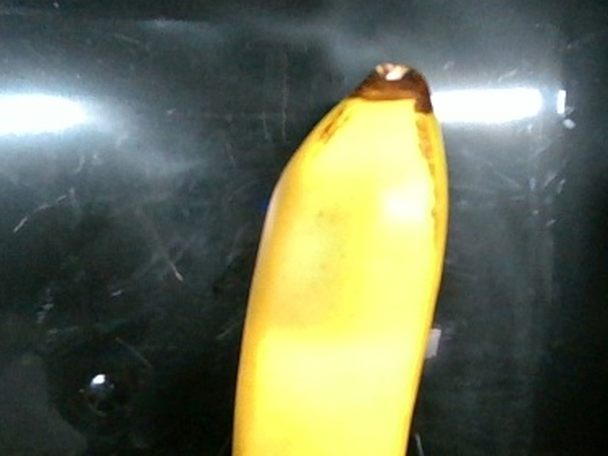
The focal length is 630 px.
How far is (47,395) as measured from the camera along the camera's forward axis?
15.6cm

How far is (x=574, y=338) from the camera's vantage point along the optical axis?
0.508 feet

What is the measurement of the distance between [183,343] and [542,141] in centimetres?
10.1

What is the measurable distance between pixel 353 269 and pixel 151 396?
0.075m

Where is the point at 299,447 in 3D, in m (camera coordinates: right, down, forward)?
(-0.001, 0.039, 0.111)

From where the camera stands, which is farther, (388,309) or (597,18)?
(597,18)

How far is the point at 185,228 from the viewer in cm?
15.3

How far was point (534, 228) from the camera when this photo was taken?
153mm

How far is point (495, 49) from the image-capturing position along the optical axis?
14.9 cm

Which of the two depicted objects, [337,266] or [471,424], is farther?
[471,424]

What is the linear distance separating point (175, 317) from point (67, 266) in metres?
0.028

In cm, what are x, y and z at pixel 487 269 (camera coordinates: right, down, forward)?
(4.6, 1.0, 15.3)

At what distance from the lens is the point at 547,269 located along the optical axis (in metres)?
0.153

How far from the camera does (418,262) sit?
0.109 meters

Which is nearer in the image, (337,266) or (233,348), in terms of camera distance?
(337,266)

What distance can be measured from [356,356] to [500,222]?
0.063 metres

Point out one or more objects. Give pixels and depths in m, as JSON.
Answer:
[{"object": "dim box", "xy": [36, 122], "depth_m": 0.151}]

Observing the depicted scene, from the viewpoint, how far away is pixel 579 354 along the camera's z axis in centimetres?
15.5
